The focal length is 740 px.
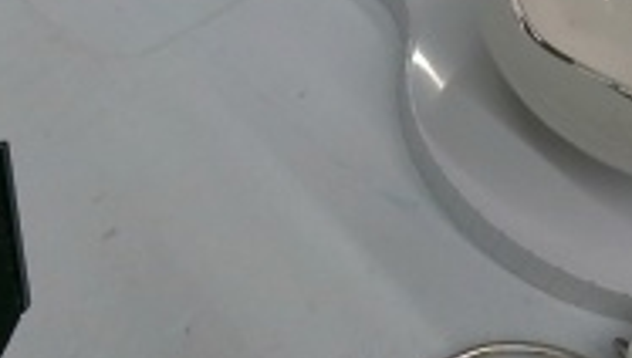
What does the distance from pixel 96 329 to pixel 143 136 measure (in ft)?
0.240

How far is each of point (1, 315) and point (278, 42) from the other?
22.0cm

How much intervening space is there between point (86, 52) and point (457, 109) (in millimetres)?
144

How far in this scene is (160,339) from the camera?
8.68 inches

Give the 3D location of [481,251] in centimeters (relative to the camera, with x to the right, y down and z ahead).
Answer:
(5.4, 2.3, 24.3)

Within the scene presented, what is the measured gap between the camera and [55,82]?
0.273 metres

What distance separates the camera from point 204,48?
28.7cm

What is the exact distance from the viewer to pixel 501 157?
248 millimetres

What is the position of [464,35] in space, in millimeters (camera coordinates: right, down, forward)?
(56, -55, 277)

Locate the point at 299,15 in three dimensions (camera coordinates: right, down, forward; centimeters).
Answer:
(-0.7, -6.8, 30.0)

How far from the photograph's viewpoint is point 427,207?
25.1cm

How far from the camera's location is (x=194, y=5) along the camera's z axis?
30.0 centimetres

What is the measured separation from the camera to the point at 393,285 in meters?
0.235

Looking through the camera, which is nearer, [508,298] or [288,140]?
[508,298]

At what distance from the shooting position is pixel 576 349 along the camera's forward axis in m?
0.226

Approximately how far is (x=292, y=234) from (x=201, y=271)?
32 millimetres

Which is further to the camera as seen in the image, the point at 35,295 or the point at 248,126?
the point at 248,126

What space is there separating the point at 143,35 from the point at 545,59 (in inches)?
6.28

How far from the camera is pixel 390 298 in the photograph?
0.232m

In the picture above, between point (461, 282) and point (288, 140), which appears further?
point (288, 140)

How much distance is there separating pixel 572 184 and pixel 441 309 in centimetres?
6.1
